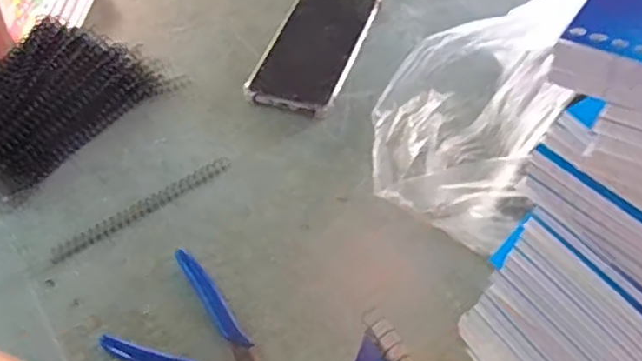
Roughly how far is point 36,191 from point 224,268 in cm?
18.8

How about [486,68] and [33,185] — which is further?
[486,68]

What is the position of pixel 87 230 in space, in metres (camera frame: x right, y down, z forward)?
(-0.183, 0.039, 0.477)

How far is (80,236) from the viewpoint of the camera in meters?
0.475

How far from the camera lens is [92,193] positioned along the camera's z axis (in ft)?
1.641

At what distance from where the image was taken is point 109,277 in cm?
45.9

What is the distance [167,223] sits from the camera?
486mm

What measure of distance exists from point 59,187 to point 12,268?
0.082m

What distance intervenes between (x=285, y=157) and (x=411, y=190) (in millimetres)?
106

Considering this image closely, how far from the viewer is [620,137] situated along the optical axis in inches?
9.08

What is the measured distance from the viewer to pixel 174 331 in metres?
0.435

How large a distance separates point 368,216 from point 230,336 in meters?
0.137

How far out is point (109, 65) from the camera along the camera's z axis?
1.847 ft

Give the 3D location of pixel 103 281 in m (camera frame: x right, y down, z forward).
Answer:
(-0.162, 0.075, 0.456)

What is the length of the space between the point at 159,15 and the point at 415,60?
0.303 metres

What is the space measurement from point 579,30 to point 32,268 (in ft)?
1.322

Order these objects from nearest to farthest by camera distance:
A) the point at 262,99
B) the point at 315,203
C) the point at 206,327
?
the point at 206,327 < the point at 315,203 < the point at 262,99

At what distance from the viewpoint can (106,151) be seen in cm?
53.2

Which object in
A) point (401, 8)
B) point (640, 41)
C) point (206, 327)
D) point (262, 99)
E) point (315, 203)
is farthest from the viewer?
point (401, 8)

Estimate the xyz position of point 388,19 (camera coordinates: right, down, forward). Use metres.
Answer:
(0.064, -0.159, 0.648)

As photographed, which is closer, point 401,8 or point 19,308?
point 19,308

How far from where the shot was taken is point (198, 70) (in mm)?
607

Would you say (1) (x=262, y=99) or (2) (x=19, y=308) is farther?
(1) (x=262, y=99)
